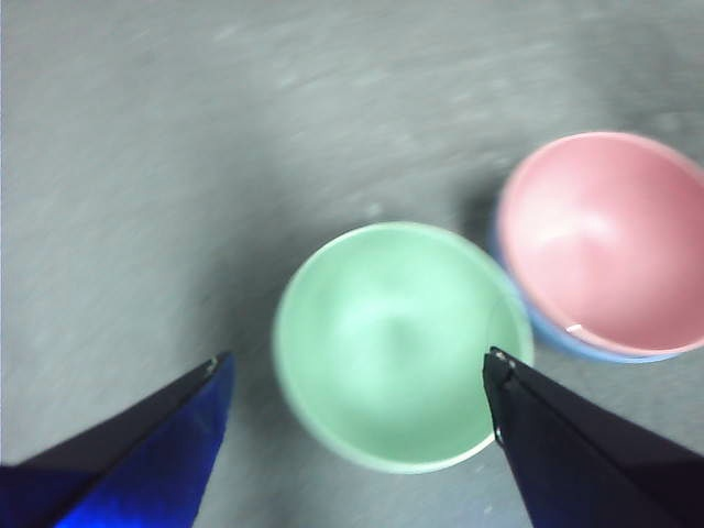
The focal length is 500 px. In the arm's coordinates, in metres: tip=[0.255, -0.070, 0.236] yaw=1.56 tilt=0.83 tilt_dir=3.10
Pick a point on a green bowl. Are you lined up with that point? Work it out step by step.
Green bowl: at (389, 318)
Where the gripper would land if lowered straight down: (353, 444)
Offset right in the picture ~ 0.027 m
Offset up in the picture ~ 0.095 m
Picture right, in the arm's axes = (cos(yaw), sin(yaw)) = (cos(1.56), sin(1.56)) = (0.011, 1.000)
Picture up, in the arm's axes = (-sin(yaw), cos(yaw)) = (-1.000, 0.011)
Move = offset right * picture right + offset up * picture up = 0.027 * (0.011, 1.000) + 0.095 * (-1.000, 0.011) = (-0.095, 0.028) m
New position = tip + move = (0.255, -0.070) + (-0.095, 0.028) = (0.160, -0.042) m
Length of the move = sqrt((-0.095)**2 + 0.028**2) = 0.099 m
Lined up (within 0.02 m)? 0.099 >= 0.02, so no
